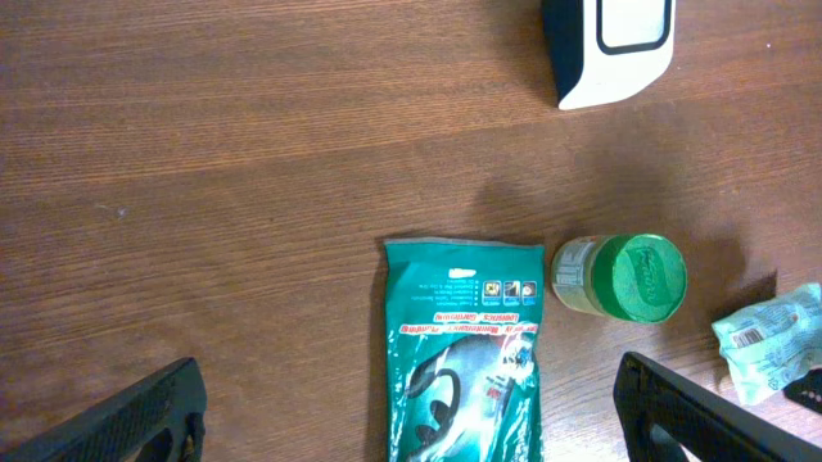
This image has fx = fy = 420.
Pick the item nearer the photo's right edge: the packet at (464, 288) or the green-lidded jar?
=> the green-lidded jar
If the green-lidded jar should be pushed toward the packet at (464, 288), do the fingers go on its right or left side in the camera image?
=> right
